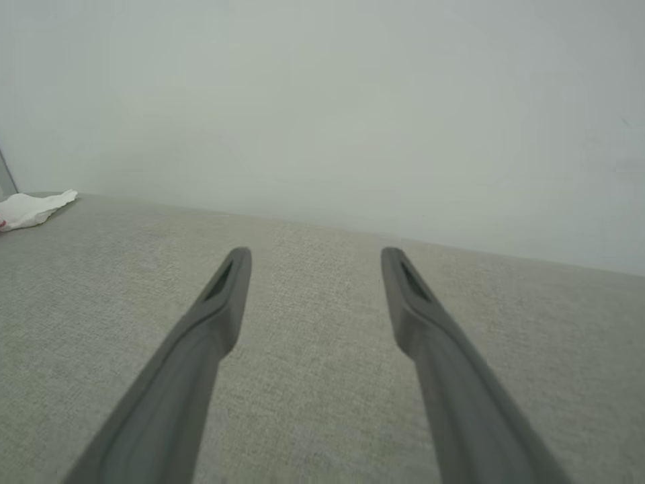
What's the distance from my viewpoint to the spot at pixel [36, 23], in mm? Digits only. 582
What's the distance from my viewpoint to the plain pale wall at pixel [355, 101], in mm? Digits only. 465
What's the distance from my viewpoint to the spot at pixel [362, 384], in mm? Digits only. 186
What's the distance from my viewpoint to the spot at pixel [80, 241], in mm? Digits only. 338
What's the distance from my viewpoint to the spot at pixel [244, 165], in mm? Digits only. 572
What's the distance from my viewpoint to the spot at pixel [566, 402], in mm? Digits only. 177
